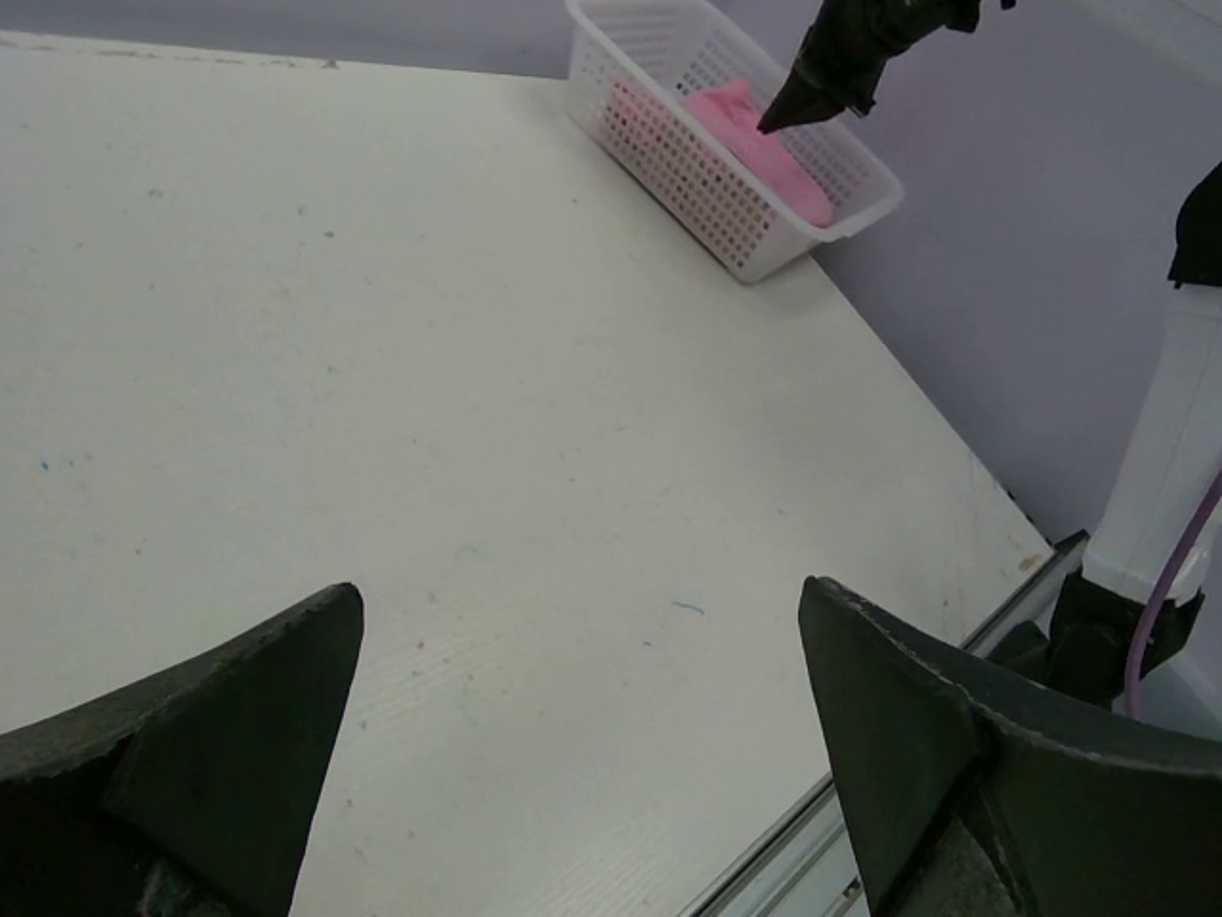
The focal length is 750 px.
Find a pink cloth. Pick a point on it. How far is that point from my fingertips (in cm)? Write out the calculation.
Where the fingertips would meet: pixel (581, 588), depth ≈ 14.8 cm
Pink cloth: pixel (728, 113), depth ≈ 82.9 cm
Forward = object depth - fingertip depth = 82.9 - 14.8 = 68.1 cm
Right of the fingertips ≈ 12.6 cm
Down from the fingertips ≈ -41.7 cm
Total distance = sqrt(forward^2 + right^2 + down^2) = sqrt(68.1^2 + 12.6^2 + (-41.7)^2) = 80.8 cm
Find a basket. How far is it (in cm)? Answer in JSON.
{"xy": [694, 39], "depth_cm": 86.8}
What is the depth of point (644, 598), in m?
0.48
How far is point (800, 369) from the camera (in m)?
0.71
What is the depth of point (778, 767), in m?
0.46
